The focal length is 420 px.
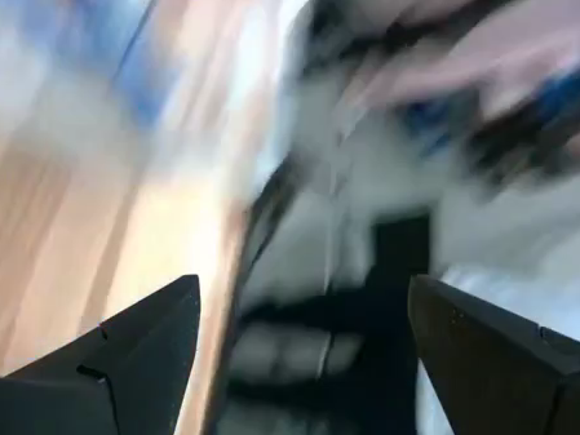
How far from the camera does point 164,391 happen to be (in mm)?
80

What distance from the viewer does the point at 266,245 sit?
53.1cm

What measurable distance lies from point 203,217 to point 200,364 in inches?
5.89

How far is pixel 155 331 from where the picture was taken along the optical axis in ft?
0.24

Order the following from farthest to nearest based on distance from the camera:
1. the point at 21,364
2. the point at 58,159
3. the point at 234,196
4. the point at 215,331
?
the point at 234,196, the point at 215,331, the point at 58,159, the point at 21,364

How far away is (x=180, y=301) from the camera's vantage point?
0.09m

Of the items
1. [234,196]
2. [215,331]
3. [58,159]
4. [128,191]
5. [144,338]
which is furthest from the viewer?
[234,196]

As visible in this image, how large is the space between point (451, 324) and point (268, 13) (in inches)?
25.95

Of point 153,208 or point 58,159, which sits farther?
point 153,208

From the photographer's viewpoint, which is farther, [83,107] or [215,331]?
[215,331]

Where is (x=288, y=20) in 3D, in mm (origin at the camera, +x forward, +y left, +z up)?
(695, 3, 328)

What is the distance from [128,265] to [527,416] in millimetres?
336

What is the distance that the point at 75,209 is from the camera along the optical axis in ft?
1.05

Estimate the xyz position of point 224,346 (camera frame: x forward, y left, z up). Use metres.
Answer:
(0.435, 0.070, -0.136)

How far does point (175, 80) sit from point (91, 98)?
0.12m

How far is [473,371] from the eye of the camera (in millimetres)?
80

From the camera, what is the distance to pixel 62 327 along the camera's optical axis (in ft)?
0.96

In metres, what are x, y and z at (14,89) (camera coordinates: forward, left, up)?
(0.294, 0.202, 0.094)

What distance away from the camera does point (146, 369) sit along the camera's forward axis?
0.230 ft

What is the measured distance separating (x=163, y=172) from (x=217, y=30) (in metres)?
0.23

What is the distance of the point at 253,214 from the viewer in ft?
1.71

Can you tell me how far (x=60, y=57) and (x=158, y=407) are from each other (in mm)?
343

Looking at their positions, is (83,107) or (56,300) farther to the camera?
(83,107)
